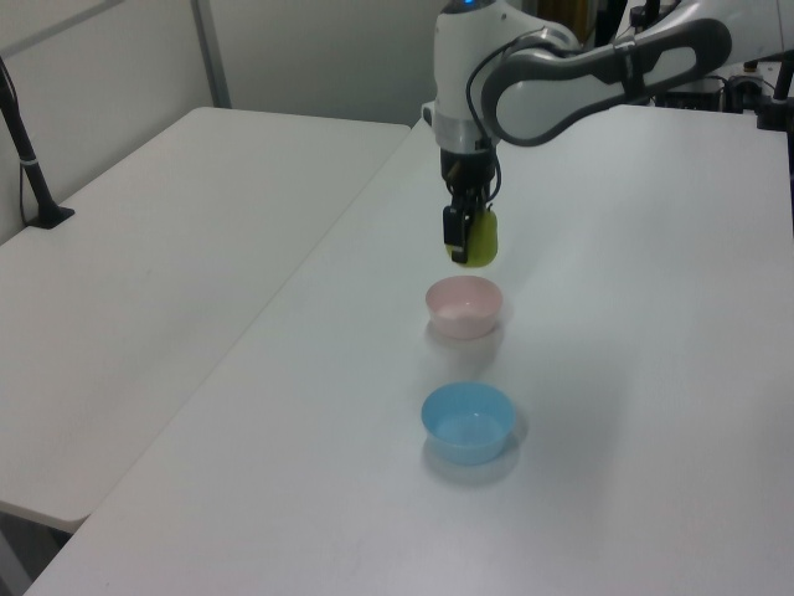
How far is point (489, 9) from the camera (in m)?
0.863
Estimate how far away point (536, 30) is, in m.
0.874
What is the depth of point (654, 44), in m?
0.765
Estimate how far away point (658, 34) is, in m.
0.768
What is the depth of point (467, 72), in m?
0.896
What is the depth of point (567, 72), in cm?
79.3
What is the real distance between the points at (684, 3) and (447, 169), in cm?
34.5
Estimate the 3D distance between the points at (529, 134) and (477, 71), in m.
0.119
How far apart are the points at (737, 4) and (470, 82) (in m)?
0.294
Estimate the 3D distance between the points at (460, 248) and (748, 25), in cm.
44.3
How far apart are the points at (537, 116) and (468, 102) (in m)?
0.133
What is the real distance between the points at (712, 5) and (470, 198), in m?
0.378
